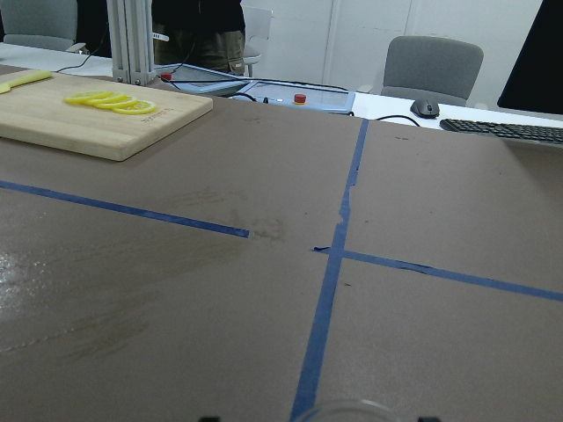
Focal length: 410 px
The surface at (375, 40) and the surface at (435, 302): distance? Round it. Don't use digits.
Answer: Ninety-three inches
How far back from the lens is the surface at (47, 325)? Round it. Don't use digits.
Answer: Nine inches
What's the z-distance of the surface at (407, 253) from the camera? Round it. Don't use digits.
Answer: Thirteen inches
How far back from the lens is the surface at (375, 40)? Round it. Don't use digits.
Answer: Ninety-three inches
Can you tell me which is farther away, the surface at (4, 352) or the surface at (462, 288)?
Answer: The surface at (462, 288)
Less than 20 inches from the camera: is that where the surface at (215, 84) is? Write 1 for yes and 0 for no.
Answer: 0
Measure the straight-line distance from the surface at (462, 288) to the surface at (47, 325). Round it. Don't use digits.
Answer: Eleven inches
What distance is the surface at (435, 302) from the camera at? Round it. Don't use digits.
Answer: Eleven inches
